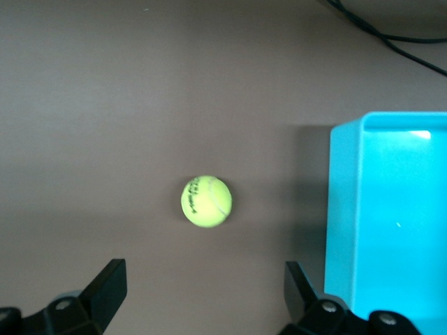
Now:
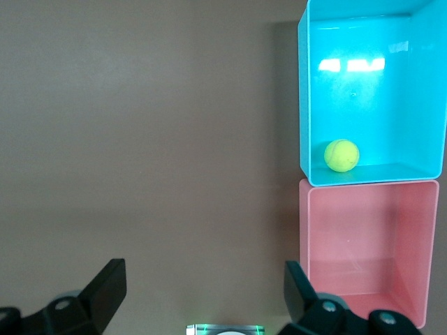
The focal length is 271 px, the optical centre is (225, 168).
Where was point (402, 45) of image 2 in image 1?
out of view
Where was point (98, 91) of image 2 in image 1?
[47, 190]
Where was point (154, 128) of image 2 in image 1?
[123, 244]
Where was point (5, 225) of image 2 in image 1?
out of view
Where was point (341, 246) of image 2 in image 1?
out of view
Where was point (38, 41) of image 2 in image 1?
out of view
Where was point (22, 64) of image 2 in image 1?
out of view
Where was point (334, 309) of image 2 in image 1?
on the gripper
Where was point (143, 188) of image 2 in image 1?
hidden
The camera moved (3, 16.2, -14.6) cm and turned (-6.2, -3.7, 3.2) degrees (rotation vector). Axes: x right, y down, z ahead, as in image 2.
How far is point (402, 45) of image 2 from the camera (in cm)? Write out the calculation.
In image 1: out of view, so can't triangulate
Depth ≈ 53.7 cm
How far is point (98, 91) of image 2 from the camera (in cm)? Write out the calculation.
In image 1: (47, 190)
Lens distortion: small
Corrected for the turn = (47, 190) rotated by (6.2, 3.7, -3.2) degrees = (72, 169)
Disparity in y = 169 - 91 = 78 px
Pixels from centre = 169 - 168 = 1 px
Depth = (focal length · move down - pixels from centre · move ahead) / disparity = (271 · 16.2 - 1 · (-14.6)) / 78 = (4390.2 - (-14.6)) / 78 = 4404.8 / 78 = 56.5 cm
